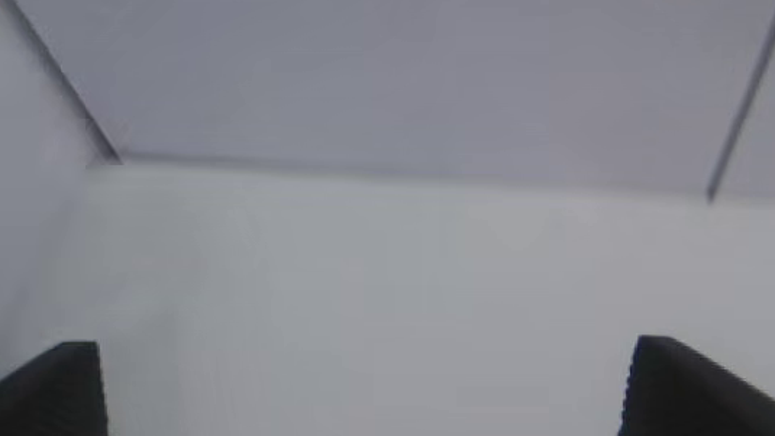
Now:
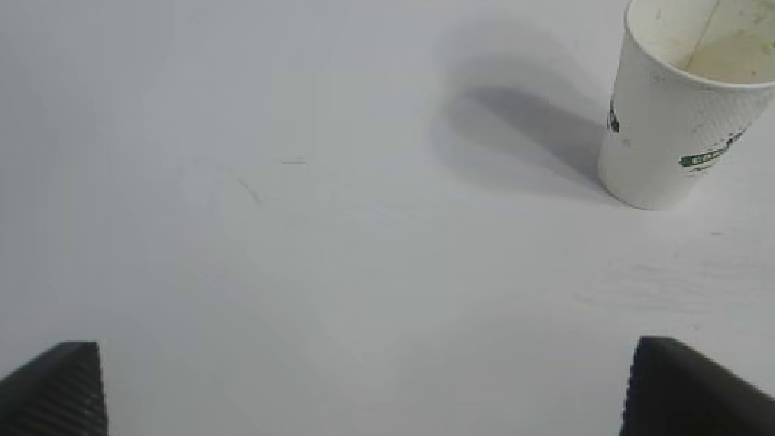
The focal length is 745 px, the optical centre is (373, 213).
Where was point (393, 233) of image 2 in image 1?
out of view
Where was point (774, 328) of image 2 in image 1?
out of view
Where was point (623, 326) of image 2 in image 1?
out of view
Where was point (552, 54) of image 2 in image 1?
out of view
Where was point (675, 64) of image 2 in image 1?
out of view
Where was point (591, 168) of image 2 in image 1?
out of view
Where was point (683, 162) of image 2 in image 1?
out of view
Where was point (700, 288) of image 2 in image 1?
out of view
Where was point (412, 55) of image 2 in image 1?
out of view
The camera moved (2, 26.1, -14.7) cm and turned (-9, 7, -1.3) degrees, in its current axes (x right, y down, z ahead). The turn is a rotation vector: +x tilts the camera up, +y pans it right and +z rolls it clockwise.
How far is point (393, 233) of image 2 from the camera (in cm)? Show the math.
Same point in image 1: out of view, so can't triangulate
Depth by eye ≈ 43.1 cm
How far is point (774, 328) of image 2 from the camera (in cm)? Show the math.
Same point in image 1: out of view, so can't triangulate
Depth by eye ≈ 38.7 cm
